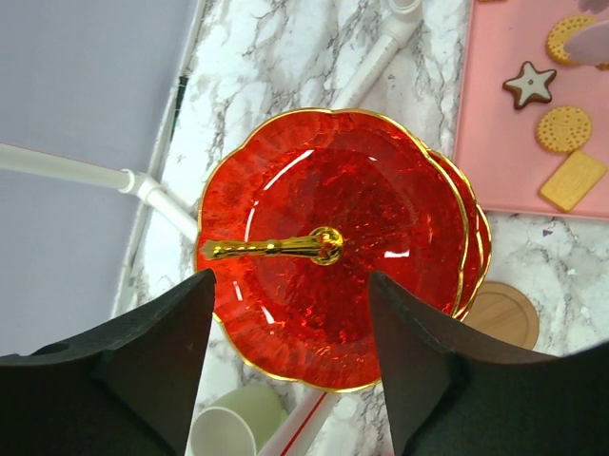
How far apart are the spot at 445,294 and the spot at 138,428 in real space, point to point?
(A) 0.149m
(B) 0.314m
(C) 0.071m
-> (A) 0.149m
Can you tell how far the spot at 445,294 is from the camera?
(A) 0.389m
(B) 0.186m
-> (B) 0.186m
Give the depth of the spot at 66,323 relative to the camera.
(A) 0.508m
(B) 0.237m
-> (A) 0.508m
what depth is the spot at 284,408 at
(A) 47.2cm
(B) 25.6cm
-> (A) 47.2cm
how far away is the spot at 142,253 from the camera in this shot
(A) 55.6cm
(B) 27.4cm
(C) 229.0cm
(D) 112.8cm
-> (A) 55.6cm
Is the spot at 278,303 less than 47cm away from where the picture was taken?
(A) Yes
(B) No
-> (A) Yes
